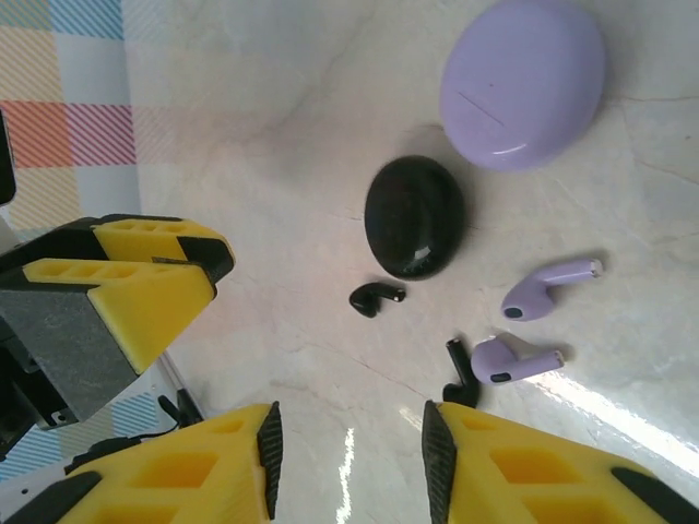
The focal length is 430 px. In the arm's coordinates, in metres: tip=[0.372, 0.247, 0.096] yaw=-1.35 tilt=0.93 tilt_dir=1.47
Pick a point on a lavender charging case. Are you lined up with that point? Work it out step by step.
Lavender charging case: pixel (522, 81)
Where the gripper would land if lowered vertically: (550, 333)
Offset right in the image ≈ -0.003 m
Offset up in the image ≈ 0.078 m
Image right, in the arm's axes = (cos(yaw), sin(yaw)) = (cos(-1.35), sin(-1.35)) = (0.219, -0.976)
Image up, in the arm's axes = (-sin(yaw), cos(yaw)) = (0.976, 0.219)
Move = offset right · image right + offset up · image up = -0.003 · (0.219, -0.976) + 0.078 · (0.976, 0.219) = (0.075, 0.020) m
New position = tip + move = (0.372, 0.247) + (0.075, 0.020) = (0.447, 0.267) m
Distance to move = √(0.075² + 0.020²) = 0.078 m
Lined up (within 0.02 m)? 0.078 ≥ 0.02, so no
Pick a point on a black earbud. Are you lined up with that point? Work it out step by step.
Black earbud: pixel (365, 297)
Where the gripper would land if lowered vertically: (550, 333)
Offset right in the image ≈ -0.090 m
Offset up in the image ≈ -0.007 m (measured in the arm's xy plane; from this camera angle, the point appears above the landing spot)
Image right, in the arm's axes = (cos(yaw), sin(yaw)) = (cos(-1.35), sin(-1.35)) = (0.219, -0.976)
Image up, in the arm's axes = (-sin(yaw), cos(yaw)) = (0.976, 0.219)
Move = offset right · image right + offset up · image up = -0.090 · (0.219, -0.976) + (-0.007) · (0.976, 0.219) = (-0.027, 0.086) m
New position = tip + move = (0.372, 0.247) + (-0.027, 0.086) = (0.345, 0.333) m
Distance to move = √((-0.027)² + 0.086²) = 0.090 m
Lined up (within 0.02 m)? 0.090 ≥ 0.02, so no
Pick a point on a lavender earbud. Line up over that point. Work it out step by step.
Lavender earbud: pixel (528, 302)
Where the gripper would land if lowered vertically: (550, 333)
Offset right in the image ≈ -0.002 m
Offset up in the image ≈ 0.013 m
Image right, in the arm's axes = (cos(yaw), sin(yaw)) = (cos(-1.35), sin(-1.35)) = (0.219, -0.976)
Image up, in the arm's axes = (-sin(yaw), cos(yaw)) = (0.976, 0.219)
Move = offset right · image right + offset up · image up = -0.002 · (0.219, -0.976) + 0.013 · (0.976, 0.219) = (0.012, 0.005) m
New position = tip + move = (0.372, 0.247) + (0.012, 0.005) = (0.384, 0.252) m
Distance to move = √(0.012² + 0.005²) = 0.013 m
Lined up before moving (within 0.02 m)? 0.013 < 0.02, so yes
